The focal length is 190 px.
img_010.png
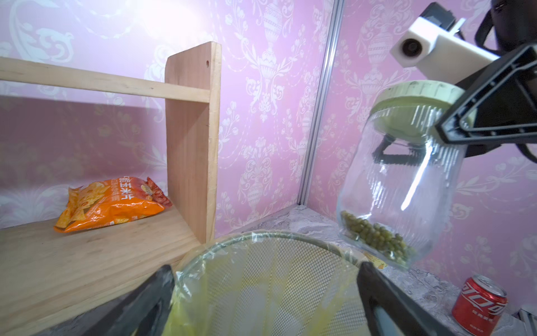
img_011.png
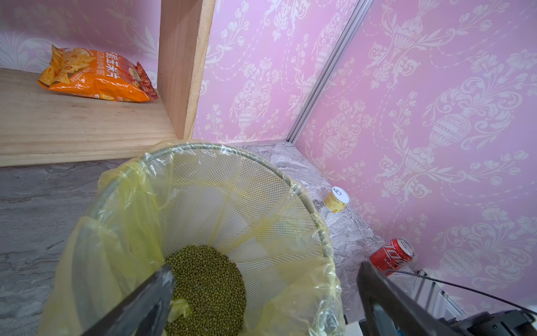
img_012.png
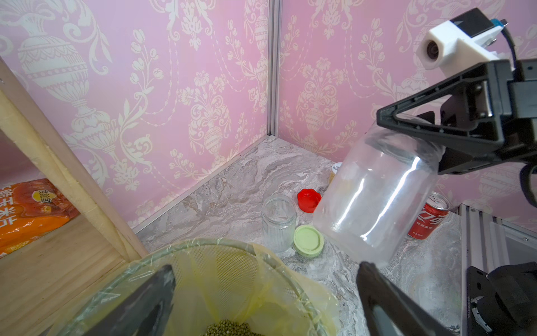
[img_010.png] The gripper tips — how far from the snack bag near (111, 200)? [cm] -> 32.0
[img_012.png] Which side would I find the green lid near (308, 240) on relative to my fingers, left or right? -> right
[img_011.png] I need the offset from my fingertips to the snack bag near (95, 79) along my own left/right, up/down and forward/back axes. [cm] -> left by 26.9, up by 6.7, forward by 26.0
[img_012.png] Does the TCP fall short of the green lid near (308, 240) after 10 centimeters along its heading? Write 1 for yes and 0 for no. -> 1
